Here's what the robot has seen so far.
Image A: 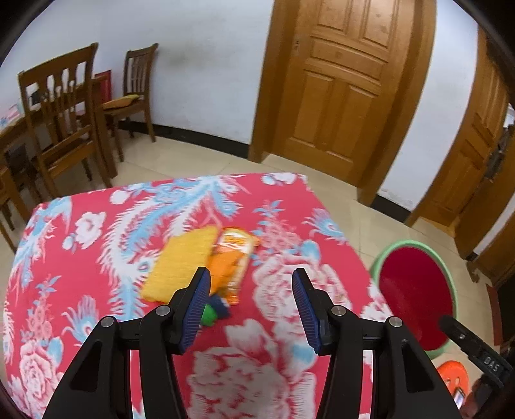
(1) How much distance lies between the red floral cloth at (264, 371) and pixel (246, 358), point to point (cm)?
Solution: Close to 2.1 centimetres.
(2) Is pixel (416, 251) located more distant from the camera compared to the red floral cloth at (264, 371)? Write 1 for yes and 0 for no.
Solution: 1
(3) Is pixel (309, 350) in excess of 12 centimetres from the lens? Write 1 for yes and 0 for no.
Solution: 1
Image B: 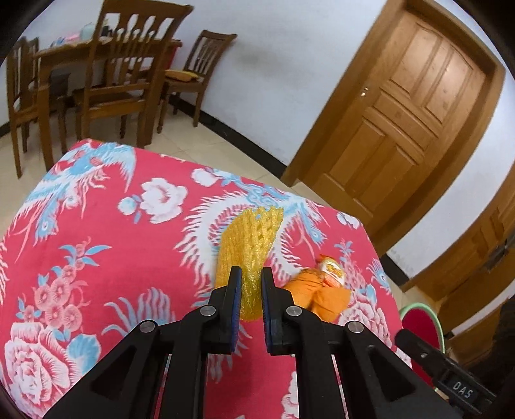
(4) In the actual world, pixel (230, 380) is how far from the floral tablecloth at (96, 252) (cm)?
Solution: Around 16.3 centimetres.
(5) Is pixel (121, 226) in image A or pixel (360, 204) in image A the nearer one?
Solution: It's pixel (121, 226) in image A.
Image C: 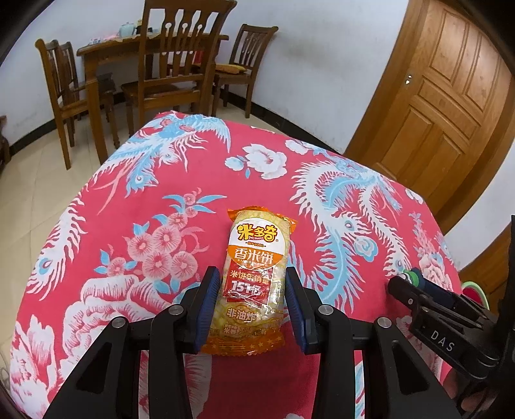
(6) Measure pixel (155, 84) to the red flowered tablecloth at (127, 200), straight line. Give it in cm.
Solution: Straight line: 84.2 centimetres.
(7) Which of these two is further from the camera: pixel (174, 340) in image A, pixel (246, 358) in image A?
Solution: Looks like pixel (246, 358) in image A.
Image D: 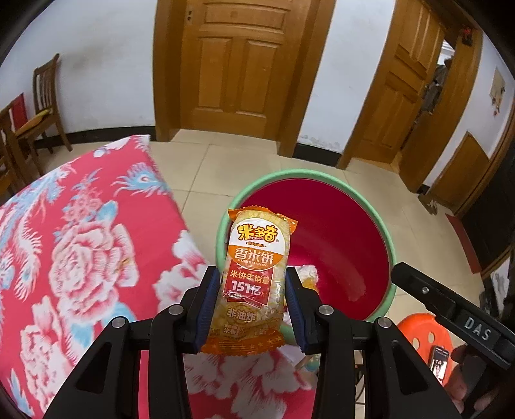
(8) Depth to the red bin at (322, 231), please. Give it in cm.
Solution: Around 36.9 centimetres.
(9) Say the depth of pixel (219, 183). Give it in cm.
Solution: It's roughly 106.8 centimetres from the lens.
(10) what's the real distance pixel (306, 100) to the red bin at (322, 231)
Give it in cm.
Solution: Roughly 99.1 centimetres.
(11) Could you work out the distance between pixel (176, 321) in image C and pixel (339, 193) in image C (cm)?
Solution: Roughly 23.1 centimetres.
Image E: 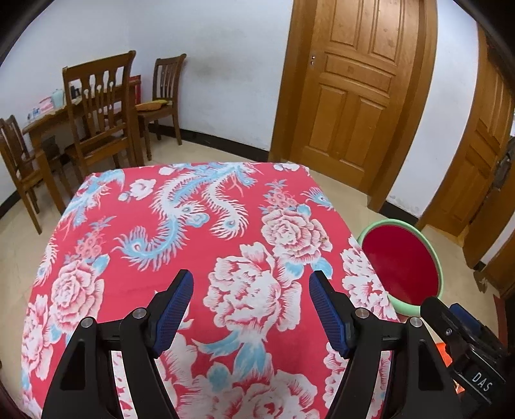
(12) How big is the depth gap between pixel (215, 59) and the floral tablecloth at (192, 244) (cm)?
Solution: By about 92.6 centimetres.
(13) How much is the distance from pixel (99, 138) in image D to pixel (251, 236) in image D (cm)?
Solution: That's roughly 178.8 centimetres.
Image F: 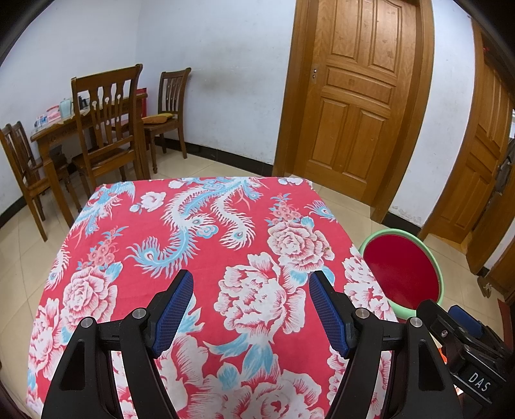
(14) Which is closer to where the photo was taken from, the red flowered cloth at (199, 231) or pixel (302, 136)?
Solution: Closer: the red flowered cloth at (199, 231)
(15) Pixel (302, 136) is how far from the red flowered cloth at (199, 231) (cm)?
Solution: The distance is about 148.3 centimetres.
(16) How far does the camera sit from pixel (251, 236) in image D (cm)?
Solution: I'd estimate 12.4 centimetres.
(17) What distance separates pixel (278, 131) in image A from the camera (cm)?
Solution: About 144.0 centimetres.
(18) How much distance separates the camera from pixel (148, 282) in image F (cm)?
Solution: Approximately 24.2 centimetres.
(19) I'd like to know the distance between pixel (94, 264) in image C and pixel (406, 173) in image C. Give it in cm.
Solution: About 170.0 centimetres apart.
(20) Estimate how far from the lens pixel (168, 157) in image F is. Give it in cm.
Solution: It's roughly 185.9 centimetres from the lens.
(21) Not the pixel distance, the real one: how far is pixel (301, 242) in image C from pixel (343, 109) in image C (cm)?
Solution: About 139.5 centimetres, straight-line.
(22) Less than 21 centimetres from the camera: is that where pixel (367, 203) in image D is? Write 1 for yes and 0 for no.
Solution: 0
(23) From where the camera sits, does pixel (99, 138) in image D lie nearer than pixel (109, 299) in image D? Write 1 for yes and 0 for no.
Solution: 0
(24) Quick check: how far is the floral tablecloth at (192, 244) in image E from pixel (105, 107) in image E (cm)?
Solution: They're about 107.3 centimetres apart.
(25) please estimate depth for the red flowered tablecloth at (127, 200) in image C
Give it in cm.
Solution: Somewhere near 15.5 centimetres.
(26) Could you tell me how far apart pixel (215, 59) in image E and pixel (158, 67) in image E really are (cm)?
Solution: About 67.1 centimetres, straight-line.
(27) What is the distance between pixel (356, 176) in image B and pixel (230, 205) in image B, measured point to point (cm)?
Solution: That's roughly 140.3 centimetres.
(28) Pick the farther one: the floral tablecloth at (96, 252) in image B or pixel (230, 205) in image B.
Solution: The more distant is pixel (230, 205) in image B.
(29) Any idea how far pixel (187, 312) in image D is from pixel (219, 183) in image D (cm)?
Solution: That's roughly 103.3 centimetres.
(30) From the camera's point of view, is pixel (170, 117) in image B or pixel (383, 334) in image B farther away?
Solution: Pixel (170, 117) in image B sits farther back.
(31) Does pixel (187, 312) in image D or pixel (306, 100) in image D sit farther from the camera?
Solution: Pixel (306, 100) in image D, by depth.
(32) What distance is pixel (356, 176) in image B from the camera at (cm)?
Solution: Looks like 135.0 centimetres.
